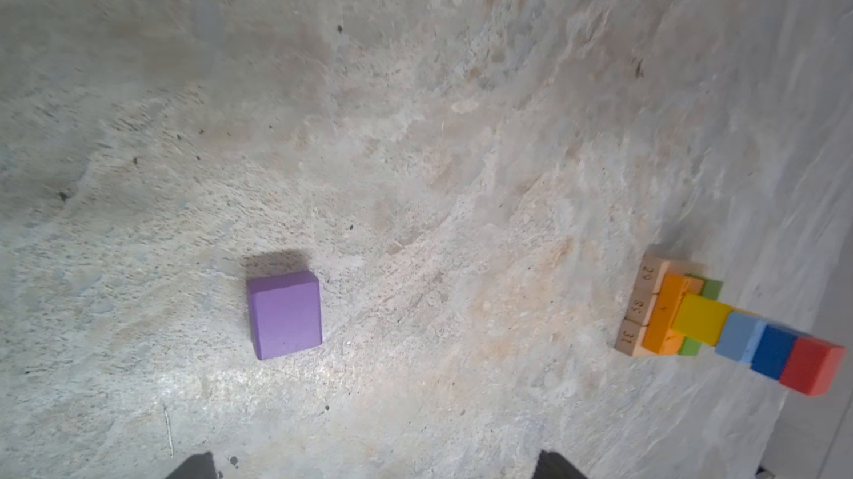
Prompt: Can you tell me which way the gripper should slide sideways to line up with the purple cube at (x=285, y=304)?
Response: Left

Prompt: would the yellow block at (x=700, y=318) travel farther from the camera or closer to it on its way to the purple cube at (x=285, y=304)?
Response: Closer

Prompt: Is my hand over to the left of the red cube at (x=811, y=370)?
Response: Yes

